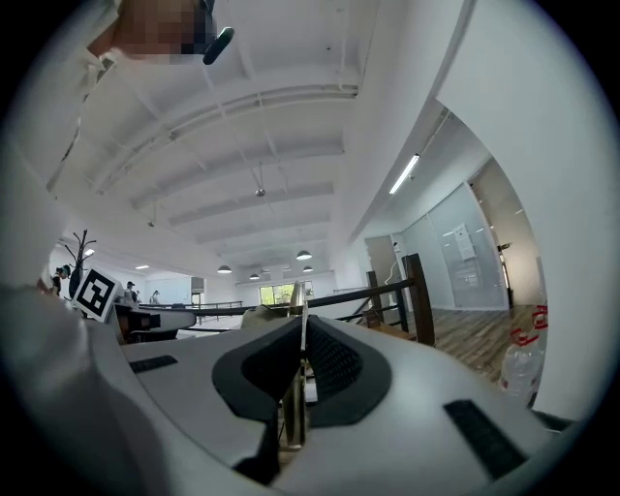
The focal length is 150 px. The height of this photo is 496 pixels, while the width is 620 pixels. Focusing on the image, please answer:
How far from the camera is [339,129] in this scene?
7.657 ft

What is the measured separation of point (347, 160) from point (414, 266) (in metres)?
2.293

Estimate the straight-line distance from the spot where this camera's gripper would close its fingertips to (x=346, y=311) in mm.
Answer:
3006

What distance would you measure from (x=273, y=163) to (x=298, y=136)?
72.3 centimetres

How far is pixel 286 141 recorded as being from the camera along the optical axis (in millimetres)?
2464

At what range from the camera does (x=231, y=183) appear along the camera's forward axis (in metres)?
3.269

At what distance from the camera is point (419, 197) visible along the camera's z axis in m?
3.114

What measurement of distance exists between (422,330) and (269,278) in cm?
702.7

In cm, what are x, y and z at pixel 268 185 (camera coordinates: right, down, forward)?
(-108.0, -154.8, 361.0)

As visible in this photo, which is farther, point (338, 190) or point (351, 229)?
point (338, 190)

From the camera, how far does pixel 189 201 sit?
337.3 centimetres

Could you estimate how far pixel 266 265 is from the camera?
24.602ft

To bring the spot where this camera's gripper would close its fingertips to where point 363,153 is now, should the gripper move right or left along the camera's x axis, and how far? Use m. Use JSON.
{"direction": "right", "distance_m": 0.807}

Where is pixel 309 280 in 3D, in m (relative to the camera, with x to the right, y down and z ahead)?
(-0.023, 1.972, 7.818)

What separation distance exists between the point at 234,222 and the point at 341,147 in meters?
4.017

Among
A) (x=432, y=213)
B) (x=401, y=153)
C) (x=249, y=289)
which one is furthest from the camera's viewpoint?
(x=249, y=289)

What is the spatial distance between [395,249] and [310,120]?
2.506m

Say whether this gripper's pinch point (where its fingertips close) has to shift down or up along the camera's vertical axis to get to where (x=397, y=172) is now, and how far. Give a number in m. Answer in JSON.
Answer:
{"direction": "up", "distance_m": 0.888}

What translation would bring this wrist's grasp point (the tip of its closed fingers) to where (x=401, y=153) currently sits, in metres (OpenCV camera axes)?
(0.920, -0.959, 1.070)

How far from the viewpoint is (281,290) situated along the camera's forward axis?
24.250 feet

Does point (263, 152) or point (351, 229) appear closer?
point (263, 152)

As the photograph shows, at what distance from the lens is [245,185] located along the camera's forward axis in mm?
3470

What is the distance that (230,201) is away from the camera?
3884 mm

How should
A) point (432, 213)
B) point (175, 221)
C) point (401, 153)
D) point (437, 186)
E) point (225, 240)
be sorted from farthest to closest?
point (225, 240) → point (175, 221) → point (432, 213) → point (437, 186) → point (401, 153)

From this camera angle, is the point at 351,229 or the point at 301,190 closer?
the point at 351,229

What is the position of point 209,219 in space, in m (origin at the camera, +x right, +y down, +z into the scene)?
(-3.299, -0.821, 4.230)

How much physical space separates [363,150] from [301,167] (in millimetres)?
1705
